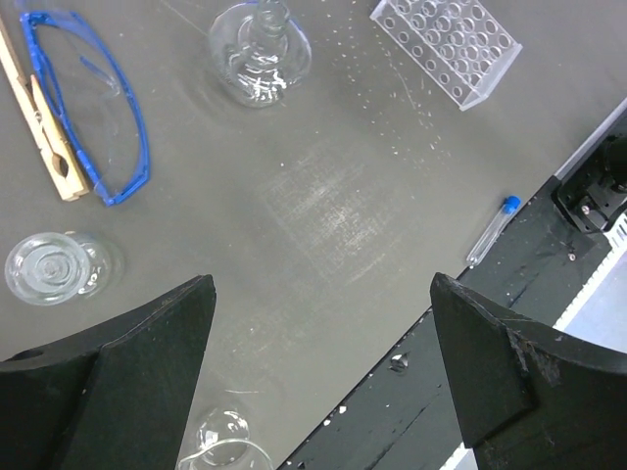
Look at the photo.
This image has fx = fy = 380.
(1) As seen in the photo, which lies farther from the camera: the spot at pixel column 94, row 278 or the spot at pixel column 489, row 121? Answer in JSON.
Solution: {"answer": "spot at pixel column 489, row 121"}
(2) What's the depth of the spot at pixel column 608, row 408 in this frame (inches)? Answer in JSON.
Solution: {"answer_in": 2.2}
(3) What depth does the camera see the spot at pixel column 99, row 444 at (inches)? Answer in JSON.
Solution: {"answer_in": 3.0}
